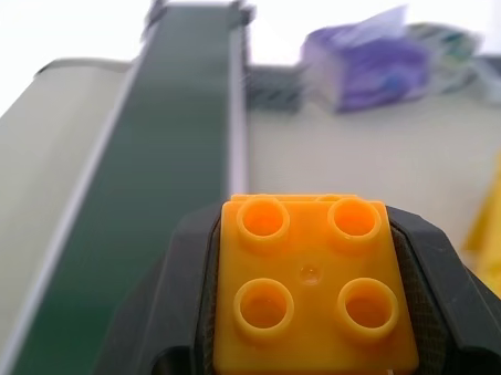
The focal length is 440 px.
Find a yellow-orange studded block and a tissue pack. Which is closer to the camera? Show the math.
Yellow-orange studded block: pixel (313, 320), depth ≈ 7.1 cm
Tissue pack: pixel (357, 69), depth ≈ 45.3 cm
Comparison: 7.1 < 45.3
Answer: yellow-orange studded block
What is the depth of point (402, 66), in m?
0.473
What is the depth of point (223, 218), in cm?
8.4
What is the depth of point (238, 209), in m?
0.084
